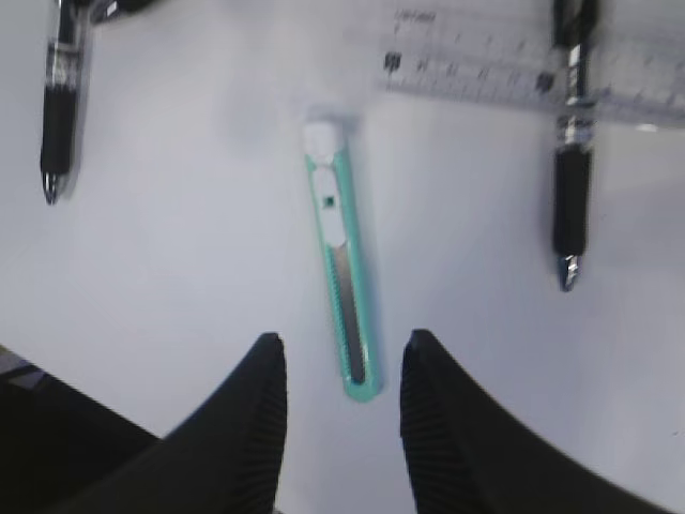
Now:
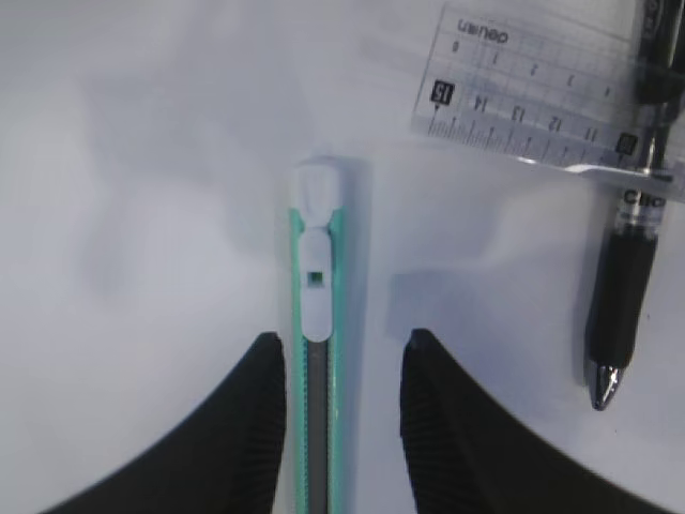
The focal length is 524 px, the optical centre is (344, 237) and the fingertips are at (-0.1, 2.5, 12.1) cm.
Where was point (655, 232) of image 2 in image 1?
[589, 146]
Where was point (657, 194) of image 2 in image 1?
[584, 116]
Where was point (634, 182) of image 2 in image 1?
[561, 110]
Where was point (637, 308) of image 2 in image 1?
[581, 209]
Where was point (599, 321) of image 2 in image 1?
[554, 222]
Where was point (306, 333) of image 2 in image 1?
[328, 242]
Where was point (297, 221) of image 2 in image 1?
[310, 163]
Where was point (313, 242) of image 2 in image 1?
[323, 177]
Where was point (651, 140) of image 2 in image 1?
[572, 75]
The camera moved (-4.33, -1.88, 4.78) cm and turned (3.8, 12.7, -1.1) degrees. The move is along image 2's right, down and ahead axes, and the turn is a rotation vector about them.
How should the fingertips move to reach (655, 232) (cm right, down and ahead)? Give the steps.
Same point in image 1: (589, 146)
Lens distortion: small
Corrected for the turn = (589, 146) rotated by (-3.8, -12.7, 1.1) degrees = (459, 190)
Parallax in x = 459 - 655 = -196 px
Pixels from centre = 459 - 344 = 115 px
Depth = (focal length * move right - pixels from centre * move ahead) / parallax = (524 * (-4.33) - 115 * 4.78) / (-196) = (-2268.92 - 549.7) / (-196) = -2818.62 / (-196) = 14.4 cm
Right of the camera = (x - centre x) * depth / focal length = (655 - 344) * 14.4 / 524 = 8.5 cm
Down from the camera = (y - centre y) * depth / focal length = (232 - 237) * 14.4 / 524 = -0.1 cm
From the fingertips = (right, down, depth) - fingertips = (8.5, -0.1, 14.4) - (-0.1, 2.5, 12.1) = (8.6, -2.6, 2.3) cm
Between the fingers? no
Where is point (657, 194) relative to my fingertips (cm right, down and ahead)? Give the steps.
Same point in image 1: (584, 116)
Lens distortion: small
Corrected for the turn = (584, 116) rotated by (-3.8, -12.7, 1.1) degrees = (454, 163)
Parallax in x = 454 - 657 = -203 px
Pixels from centre = 454 - 344 = 110 px
Depth = (focal length * move right - pixels from centre * move ahead) / parallax = (524 * (-4.33) - 110 * 4.78) / (-203) = (-2268.92 - 525.8) / (-203) = -2794.72 / (-203) = 13.8 cm
Right of the camera = (x - centre x) * depth / focal length = (657 - 344) * 13.8 / 524 = 8.2 cm
Down from the camera = (y - centre y) * depth / focal length = (194 - 237) * 13.8 / 524 = -1.1 cm
From the fingertips = (right, down, depth) - fingertips = (8.2, -1.1, 13.8) - (-0.1, 2.5, 12.1) = (8.3, -3.6, 1.7) cm
Between the fingers? no
